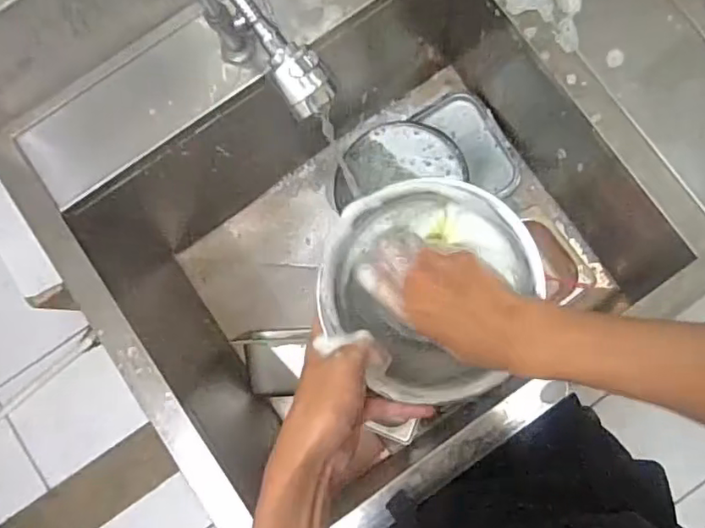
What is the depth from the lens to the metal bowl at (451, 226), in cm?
47.4
